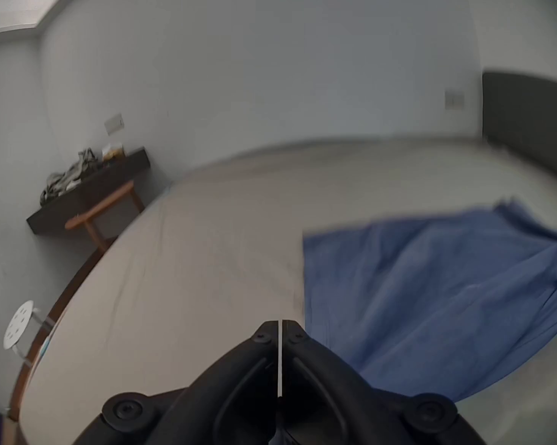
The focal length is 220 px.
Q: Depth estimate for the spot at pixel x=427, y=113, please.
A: 38.5 in
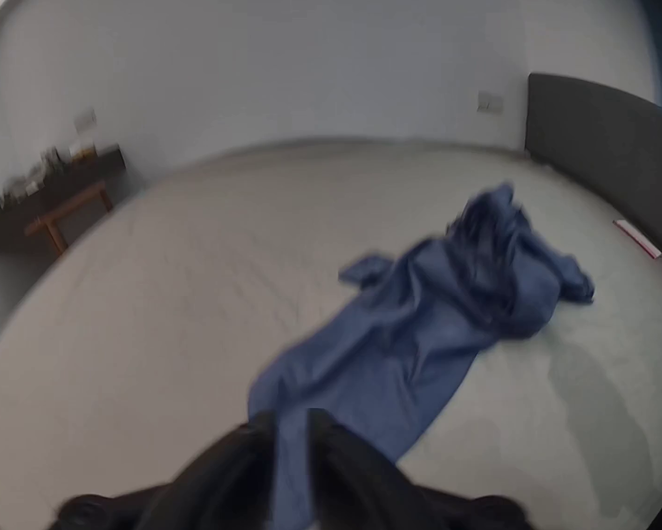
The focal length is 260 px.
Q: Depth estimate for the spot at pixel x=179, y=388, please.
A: 8.5 in
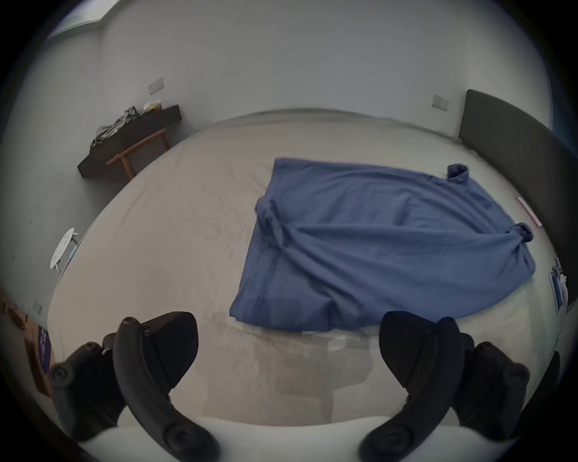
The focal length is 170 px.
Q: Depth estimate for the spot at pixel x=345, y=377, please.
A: 4.3 in
